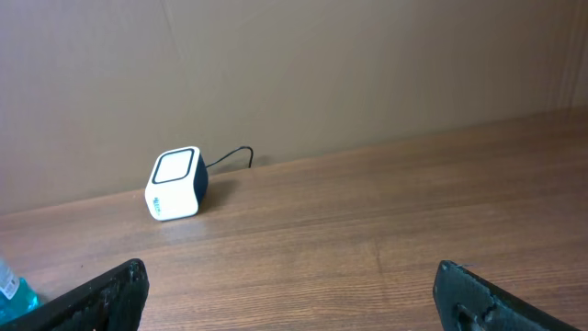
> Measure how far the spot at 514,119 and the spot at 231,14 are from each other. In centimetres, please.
58.5
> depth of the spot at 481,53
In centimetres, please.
55.3
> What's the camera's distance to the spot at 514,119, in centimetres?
58.9
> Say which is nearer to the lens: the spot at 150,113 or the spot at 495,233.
spot at 495,233
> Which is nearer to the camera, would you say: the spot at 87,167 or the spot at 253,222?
spot at 253,222
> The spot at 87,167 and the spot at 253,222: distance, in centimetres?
47.9
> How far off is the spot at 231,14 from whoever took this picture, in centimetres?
53.8
